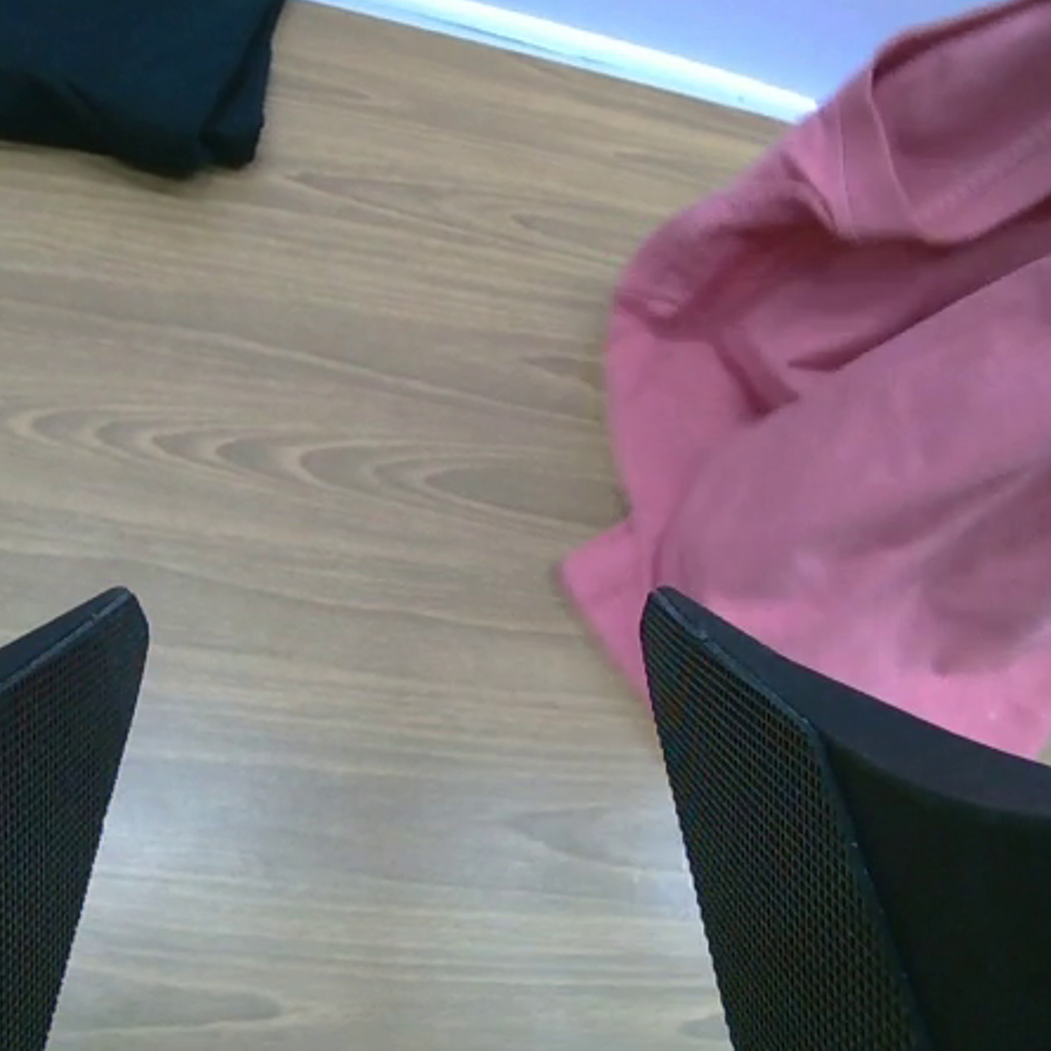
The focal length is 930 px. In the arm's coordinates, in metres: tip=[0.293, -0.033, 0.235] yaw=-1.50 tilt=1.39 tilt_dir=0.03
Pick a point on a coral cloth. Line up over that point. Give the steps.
Coral cloth: at (884, 447)
Going straight down, the gripper lands at: (270, 836)
Error right in the picture ≈ 0.196 m
Error up in the picture ≈ 0.118 m
Picture right, in the arm's axes = (cos(yaw), sin(yaw)) = (cos(-1.50), sin(-1.50)) = (0.071, -0.997)
Picture up, in the arm's axes = (-sin(yaw), cos(yaw)) = (0.997, 0.071)
Move = error right × picture right + error up × picture up = 0.196 × (0.071, -0.997) + 0.118 × (0.997, 0.071) = (0.132, -0.187) m
Goal = tip + move = (0.293, -0.033) + (0.132, -0.187) = (0.425, -0.220) m
Length of the move = √(0.132² + (-0.187)²) = 0.229 m
Lined up to begin with (within 0.02 m)? 0.229 ≥ 0.02, so no
